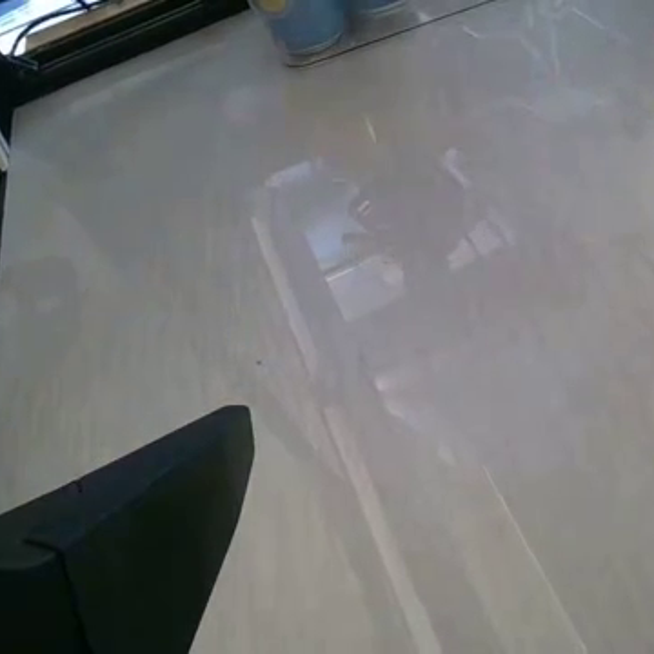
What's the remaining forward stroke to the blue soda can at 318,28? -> 42.1 centimetres.
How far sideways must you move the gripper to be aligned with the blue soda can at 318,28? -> It's 8.8 centimetres to the left.
